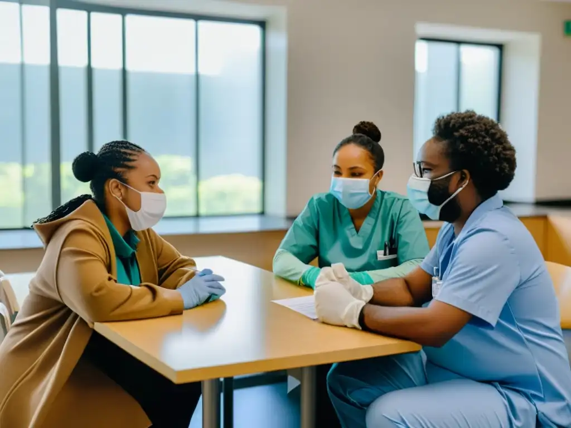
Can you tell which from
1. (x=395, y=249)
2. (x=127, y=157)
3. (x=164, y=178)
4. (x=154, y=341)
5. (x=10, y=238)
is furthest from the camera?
(x=164, y=178)

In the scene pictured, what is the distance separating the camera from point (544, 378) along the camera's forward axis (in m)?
1.70

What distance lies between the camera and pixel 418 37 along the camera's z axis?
5164 millimetres

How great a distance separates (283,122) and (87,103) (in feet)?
4.10

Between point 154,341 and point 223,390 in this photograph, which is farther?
point 223,390

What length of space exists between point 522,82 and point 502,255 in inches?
166

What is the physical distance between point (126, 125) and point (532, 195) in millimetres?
3196

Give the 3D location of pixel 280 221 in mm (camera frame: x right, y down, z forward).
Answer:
(-35, 49, 4445)

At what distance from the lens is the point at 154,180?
208 centimetres

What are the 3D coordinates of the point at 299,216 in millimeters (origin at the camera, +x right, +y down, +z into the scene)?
(57, 10, 2709)

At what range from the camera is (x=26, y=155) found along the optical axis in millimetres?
3943

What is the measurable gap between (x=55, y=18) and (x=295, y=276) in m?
2.48

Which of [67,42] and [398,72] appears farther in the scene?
[398,72]

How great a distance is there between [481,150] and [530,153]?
3.93 metres

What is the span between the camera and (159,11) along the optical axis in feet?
14.3

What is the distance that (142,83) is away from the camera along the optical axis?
4332 millimetres

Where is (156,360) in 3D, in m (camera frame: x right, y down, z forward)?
(-0.28, 0.32, 1.48)

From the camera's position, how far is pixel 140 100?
434 cm

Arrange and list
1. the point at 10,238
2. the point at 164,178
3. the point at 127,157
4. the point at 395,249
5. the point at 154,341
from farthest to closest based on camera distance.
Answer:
the point at 164,178 → the point at 10,238 → the point at 395,249 → the point at 127,157 → the point at 154,341

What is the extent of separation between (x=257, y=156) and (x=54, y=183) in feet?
4.64

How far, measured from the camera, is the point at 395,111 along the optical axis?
480 cm

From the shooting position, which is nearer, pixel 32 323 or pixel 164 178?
pixel 32 323

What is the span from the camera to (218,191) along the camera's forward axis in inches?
184
